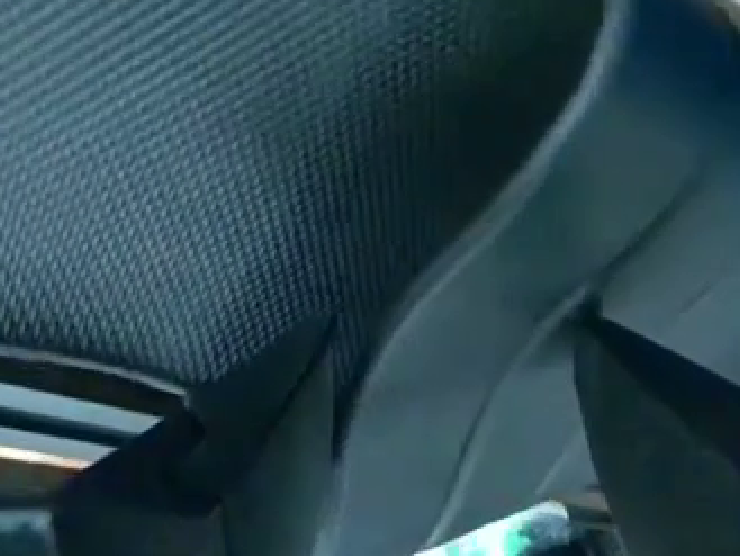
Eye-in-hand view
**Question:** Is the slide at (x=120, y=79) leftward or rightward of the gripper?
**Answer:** Left.

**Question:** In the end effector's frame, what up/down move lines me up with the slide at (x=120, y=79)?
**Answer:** Up by 3.7 cm.

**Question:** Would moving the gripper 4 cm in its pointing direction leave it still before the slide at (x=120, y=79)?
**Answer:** No.

